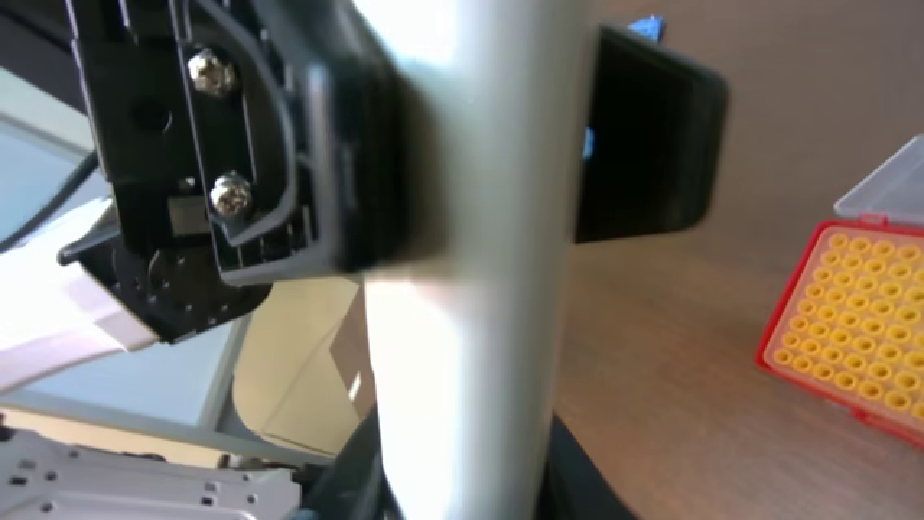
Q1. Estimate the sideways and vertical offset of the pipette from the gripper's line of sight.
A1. 0.1 centimeters right, 5.1 centimeters up.

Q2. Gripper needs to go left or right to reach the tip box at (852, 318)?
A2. Right.

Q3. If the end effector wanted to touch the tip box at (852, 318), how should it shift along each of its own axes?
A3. 18.3 centimeters right, 5.4 centimeters down, 11.3 centimeters forward.

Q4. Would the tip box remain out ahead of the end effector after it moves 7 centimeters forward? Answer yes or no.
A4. Yes.

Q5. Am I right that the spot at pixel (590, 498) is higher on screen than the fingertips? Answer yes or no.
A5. No.

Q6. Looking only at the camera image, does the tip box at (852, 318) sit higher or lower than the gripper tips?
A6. Higher.

